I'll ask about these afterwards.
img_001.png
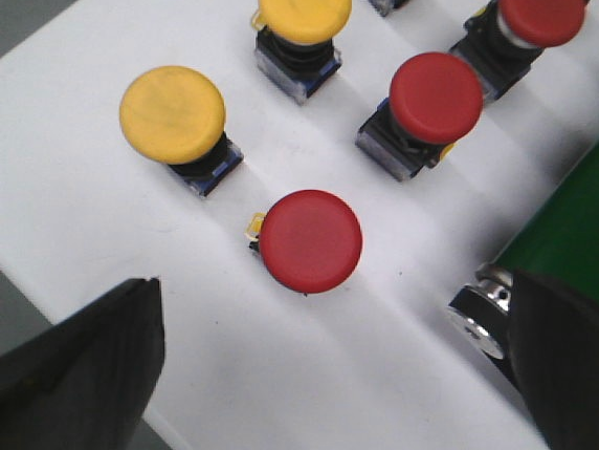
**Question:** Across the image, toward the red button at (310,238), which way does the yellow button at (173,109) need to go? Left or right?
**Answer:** right

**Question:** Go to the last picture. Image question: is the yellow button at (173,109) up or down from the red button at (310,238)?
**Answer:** up

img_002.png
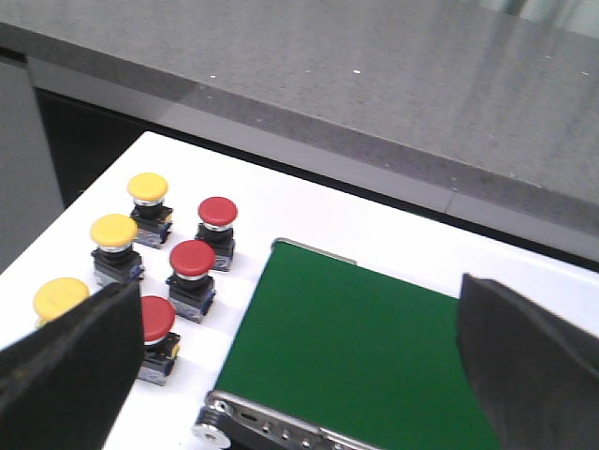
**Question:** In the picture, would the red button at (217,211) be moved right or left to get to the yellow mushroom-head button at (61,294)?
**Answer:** left

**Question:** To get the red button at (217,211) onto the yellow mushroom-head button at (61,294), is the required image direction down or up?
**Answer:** down

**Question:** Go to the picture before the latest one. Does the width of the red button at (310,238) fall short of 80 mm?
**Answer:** yes

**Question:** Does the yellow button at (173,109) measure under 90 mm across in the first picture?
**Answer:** yes

